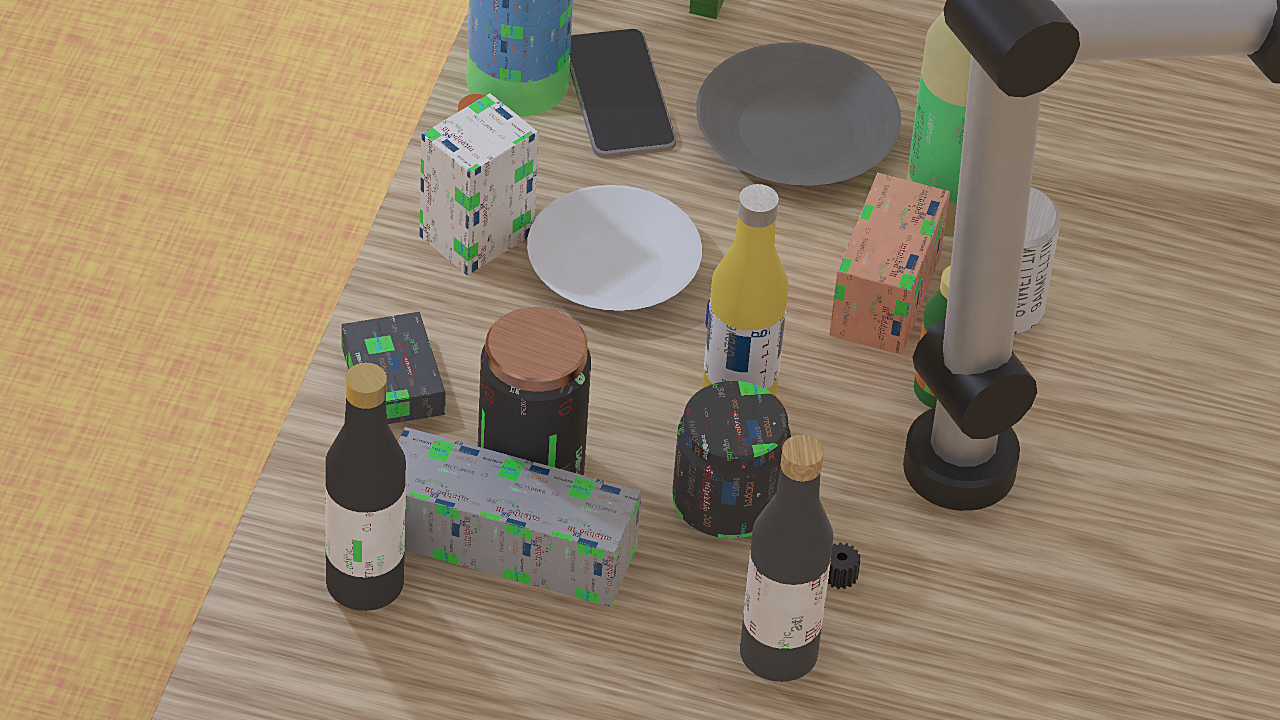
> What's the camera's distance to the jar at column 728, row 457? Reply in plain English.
The depth is 10.6 feet.
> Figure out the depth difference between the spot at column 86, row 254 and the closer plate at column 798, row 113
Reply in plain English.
2.7 feet behind.
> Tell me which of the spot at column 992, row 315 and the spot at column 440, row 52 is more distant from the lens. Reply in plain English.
The spot at column 440, row 52 lies farther out.
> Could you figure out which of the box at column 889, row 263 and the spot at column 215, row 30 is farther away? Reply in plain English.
The spot at column 215, row 30 is further.
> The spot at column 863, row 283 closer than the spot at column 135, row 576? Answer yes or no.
yes
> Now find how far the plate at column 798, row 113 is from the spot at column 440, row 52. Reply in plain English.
roughly 3.7 feet
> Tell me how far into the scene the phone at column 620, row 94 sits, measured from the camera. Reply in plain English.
Its depth is about 11.9 feet.
